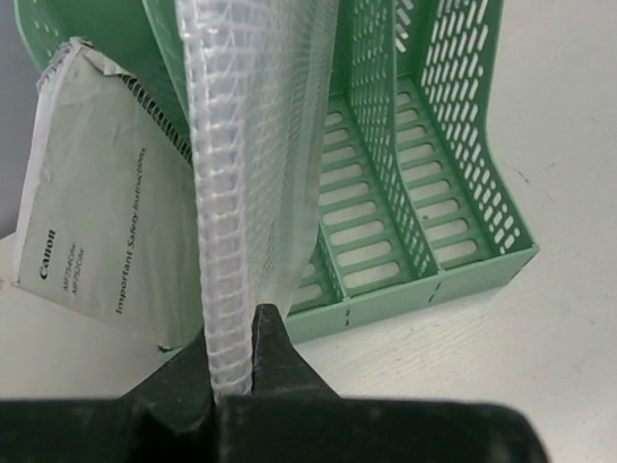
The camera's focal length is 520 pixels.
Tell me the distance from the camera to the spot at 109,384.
roughly 48.9 centimeters
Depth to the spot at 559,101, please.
roughly 58.8 centimeters
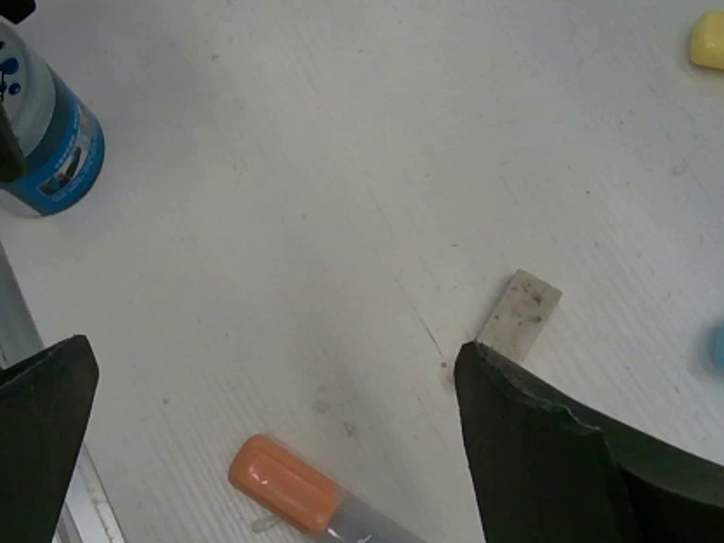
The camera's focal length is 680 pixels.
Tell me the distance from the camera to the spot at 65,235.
roughly 31.3 centimeters
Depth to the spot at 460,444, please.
roughly 28.2 centimeters
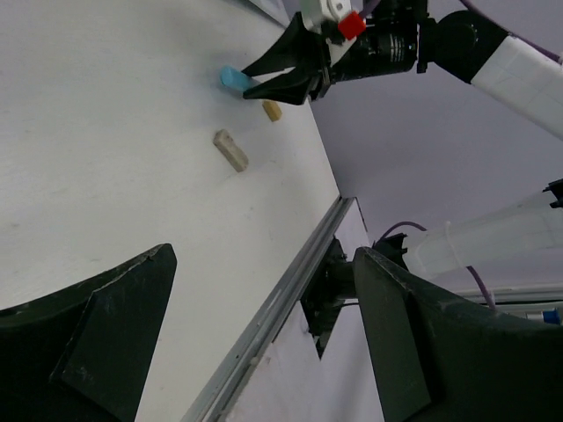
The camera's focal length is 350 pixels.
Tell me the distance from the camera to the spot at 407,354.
roughly 8.8 centimeters
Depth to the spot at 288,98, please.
roughly 44.1 centimeters
